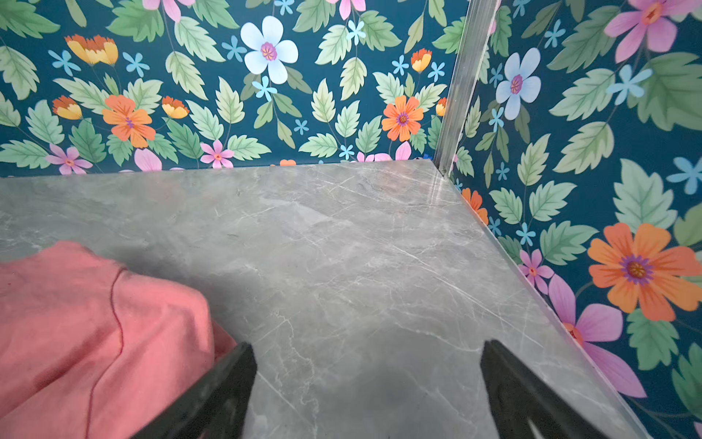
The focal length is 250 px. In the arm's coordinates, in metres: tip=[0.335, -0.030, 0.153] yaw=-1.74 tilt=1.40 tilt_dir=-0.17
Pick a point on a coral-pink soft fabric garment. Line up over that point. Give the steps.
Coral-pink soft fabric garment: at (110, 337)
Where the gripper would land: below the image
Error right in the image ~ -0.173 m
Error up in the image ~ 0.045 m
Image right, in the arm's axes = (cos(yaw), sin(yaw)) = (cos(-1.74), sin(-1.74)) = (-0.168, -0.986)
Image up, in the arm's axes = (-sin(yaw), cos(yaw)) = (0.986, -0.168)
Move = error right * image right + error up * image up = -0.173 * (-0.168, -0.986) + 0.045 * (0.986, -0.168) = (0.073, 0.163) m
Goal = tip + move = (0.335, -0.030) + (0.073, 0.163) = (0.408, 0.133) m
Length of the move = sqrt(0.073**2 + 0.163**2) = 0.179 m
Lined up to begin with (within 0.02 m)? 0.179 >= 0.02, so no
